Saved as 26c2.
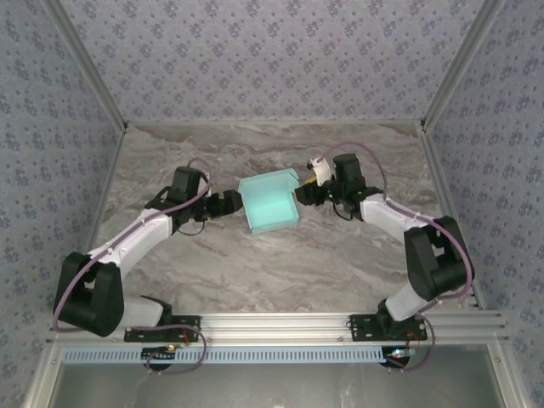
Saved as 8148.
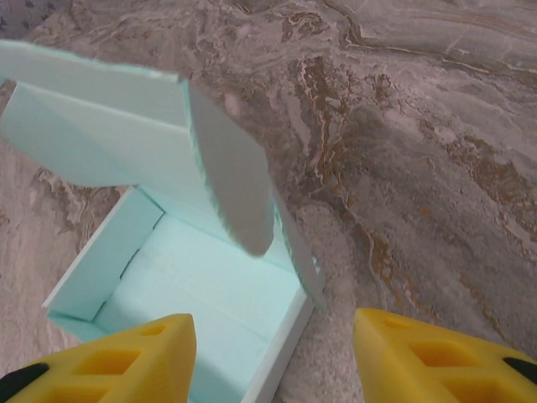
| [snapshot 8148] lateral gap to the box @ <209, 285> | left 4.4 cm |
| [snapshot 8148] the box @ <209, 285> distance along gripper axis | 11.6 cm |
